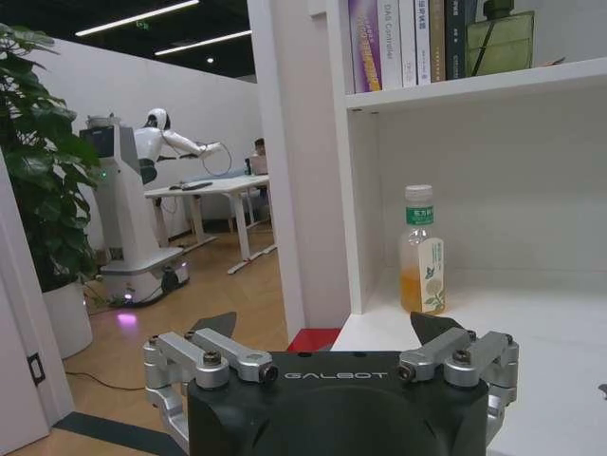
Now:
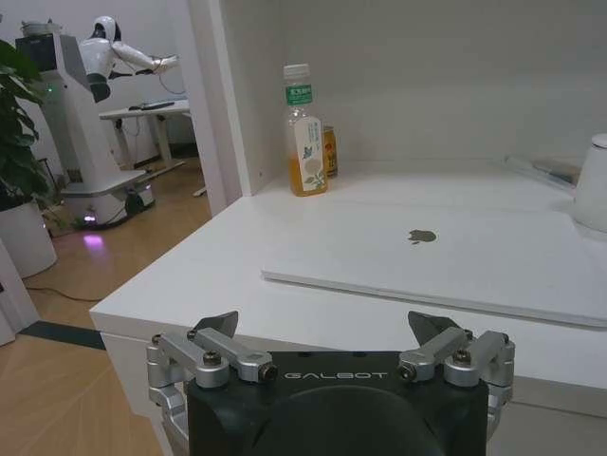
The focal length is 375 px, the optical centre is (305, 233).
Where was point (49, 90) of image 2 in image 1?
[103, 174]
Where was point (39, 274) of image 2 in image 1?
[75, 356]
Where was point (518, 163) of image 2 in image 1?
out of view
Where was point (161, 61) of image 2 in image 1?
[206, 147]
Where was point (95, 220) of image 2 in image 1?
[131, 298]
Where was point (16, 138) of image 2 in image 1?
[72, 220]
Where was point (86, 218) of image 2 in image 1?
[125, 297]
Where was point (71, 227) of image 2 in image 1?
[108, 305]
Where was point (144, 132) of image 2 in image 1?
[179, 209]
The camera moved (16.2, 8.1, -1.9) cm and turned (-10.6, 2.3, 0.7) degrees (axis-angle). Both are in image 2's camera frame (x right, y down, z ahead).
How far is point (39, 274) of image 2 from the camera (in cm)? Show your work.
Same point in image 1: (75, 356)
Lens distortion: small
Corrected for the turn = (75, 356) rotated by (10.6, -2.3, -0.7) degrees = (65, 288)
Disparity in x = 65 - 39 = 26 px
Pixels from centre = 65 - 305 = -240 px
Depth = (focal length * move right - pixels from centre * move ahead) / disparity = (375 * 16.2 - (-240) * (-1.9)) / 26 = (6075 - 456) / 26 = 5619 / 26 = 216.1 cm
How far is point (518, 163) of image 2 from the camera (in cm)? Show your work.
Same point in image 1: out of view, so can't triangulate
Depth ≈ 64.4 cm
